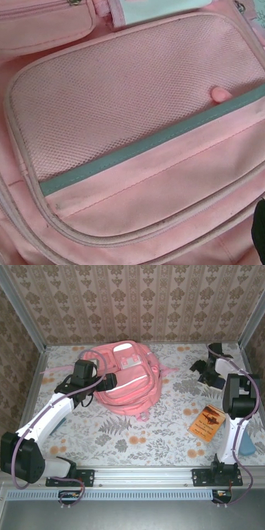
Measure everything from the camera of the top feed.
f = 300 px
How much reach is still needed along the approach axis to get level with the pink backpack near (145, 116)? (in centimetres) 13.6
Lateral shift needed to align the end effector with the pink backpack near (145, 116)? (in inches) right by 1.2
